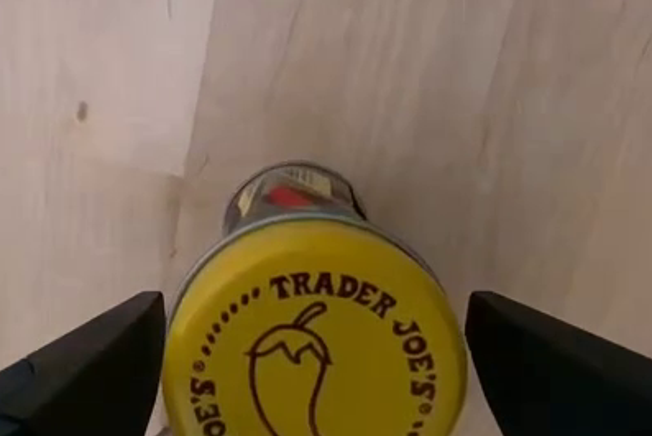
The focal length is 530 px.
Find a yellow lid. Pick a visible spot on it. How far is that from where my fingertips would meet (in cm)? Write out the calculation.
Where the fingertips would meet: pixel (314, 324), depth ~ 11.0 cm
Yellow lid: pixel (314, 367), depth ~ 8.0 cm
Ahead = object depth - fingertip depth = 8.0 - 11.0 = -3.0 cm
Right of the fingertips ~ -0.3 cm
Down from the fingertips ~ 0.1 cm
Distance = sqrt(ahead**2 + right**2 + down**2) = sqrt((-3.0)**2 + (-0.3)**2 + 0.1**2) = 3.0 cm
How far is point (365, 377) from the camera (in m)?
0.081
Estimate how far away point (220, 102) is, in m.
0.176
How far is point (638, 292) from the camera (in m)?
0.188
